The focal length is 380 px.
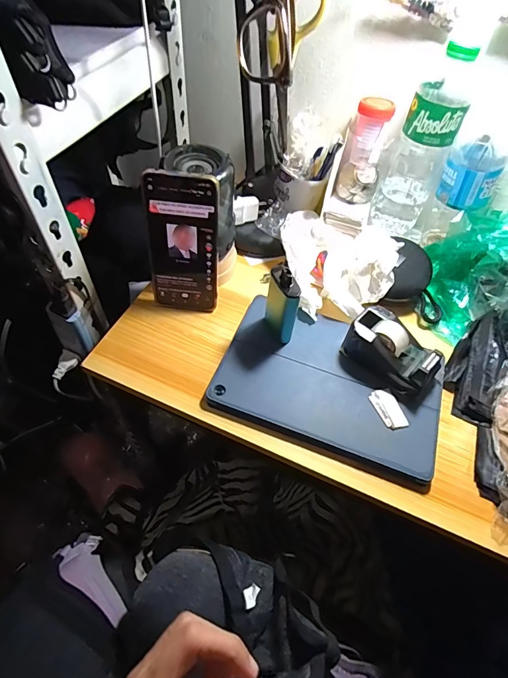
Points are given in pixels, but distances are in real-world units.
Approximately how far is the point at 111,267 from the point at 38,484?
655 millimetres

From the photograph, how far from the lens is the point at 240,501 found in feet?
1.770

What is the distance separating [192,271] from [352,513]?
0.416 meters

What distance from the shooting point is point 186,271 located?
0.448 m

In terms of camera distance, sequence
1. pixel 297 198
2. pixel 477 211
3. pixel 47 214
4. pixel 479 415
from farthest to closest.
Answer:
1. pixel 297 198
2. pixel 477 211
3. pixel 479 415
4. pixel 47 214

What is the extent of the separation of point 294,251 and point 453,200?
0.647ft

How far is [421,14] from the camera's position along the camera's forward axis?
1.266 feet

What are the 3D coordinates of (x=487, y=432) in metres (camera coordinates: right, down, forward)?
(0.248, 0.099, 0.406)

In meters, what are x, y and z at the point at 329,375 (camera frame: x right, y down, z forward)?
(0.084, 0.041, 0.430)

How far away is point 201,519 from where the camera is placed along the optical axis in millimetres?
508

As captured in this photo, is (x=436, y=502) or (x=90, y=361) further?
(x=90, y=361)

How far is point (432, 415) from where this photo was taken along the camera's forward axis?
1.341ft

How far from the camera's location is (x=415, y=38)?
410 millimetres

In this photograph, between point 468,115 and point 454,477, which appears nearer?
point 454,477

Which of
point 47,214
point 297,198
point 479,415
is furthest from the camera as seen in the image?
point 297,198

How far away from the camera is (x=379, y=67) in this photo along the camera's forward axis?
44.5 cm

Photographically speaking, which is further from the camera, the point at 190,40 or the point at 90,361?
the point at 190,40

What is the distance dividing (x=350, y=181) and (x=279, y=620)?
1.664ft

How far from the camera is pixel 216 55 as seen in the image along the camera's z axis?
20.42 inches

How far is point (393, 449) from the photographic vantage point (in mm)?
382

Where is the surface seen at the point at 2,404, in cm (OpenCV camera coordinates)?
(-54.7, 14.2, 83.3)

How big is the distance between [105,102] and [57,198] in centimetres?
11.0
